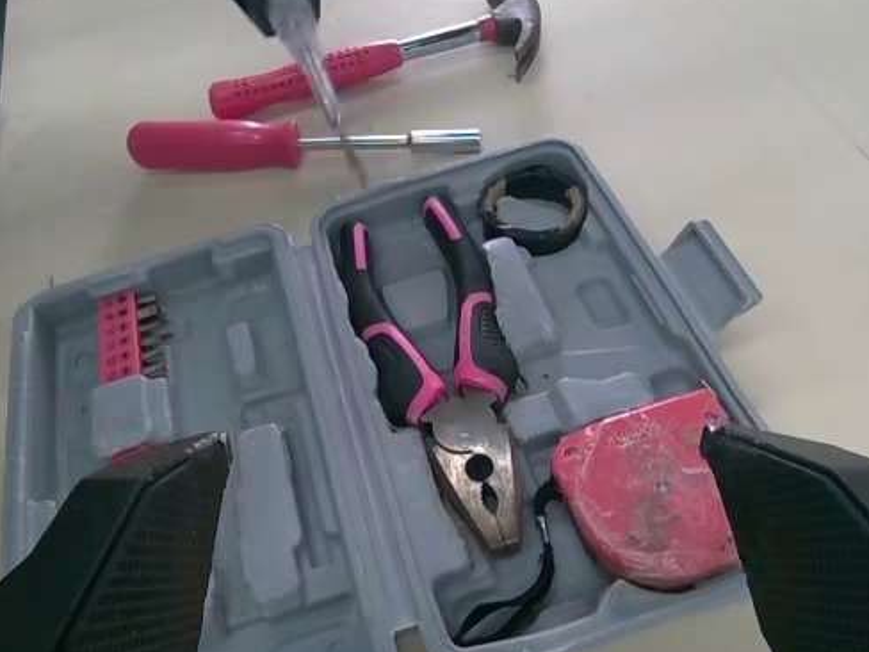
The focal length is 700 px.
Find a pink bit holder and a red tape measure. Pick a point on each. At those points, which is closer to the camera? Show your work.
Pink bit holder: pixel (132, 337), depth ~ 27.4 cm
Red tape measure: pixel (647, 496), depth ~ 20.7 cm
Depths: 20.7 < 27.4
Closer: red tape measure
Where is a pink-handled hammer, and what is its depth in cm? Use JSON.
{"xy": [362, 61], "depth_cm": 37.4}
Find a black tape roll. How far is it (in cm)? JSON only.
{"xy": [533, 200], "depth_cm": 29.5}
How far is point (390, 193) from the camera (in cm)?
29.5
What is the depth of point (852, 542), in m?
0.068
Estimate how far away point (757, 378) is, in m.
0.262
